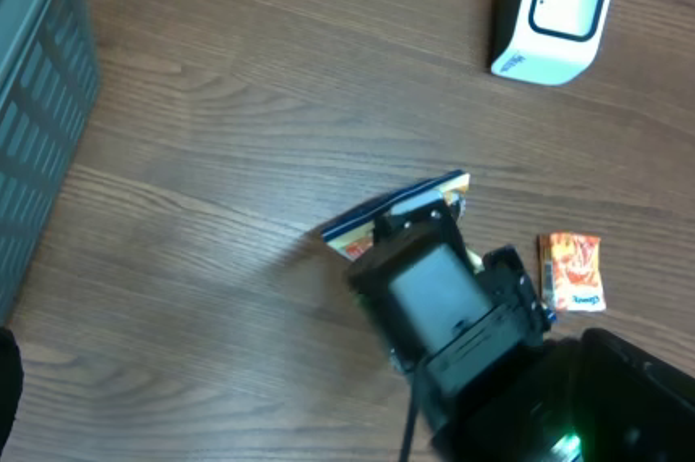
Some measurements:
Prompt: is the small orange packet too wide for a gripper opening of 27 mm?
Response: Yes

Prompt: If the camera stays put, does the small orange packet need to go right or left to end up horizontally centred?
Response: left

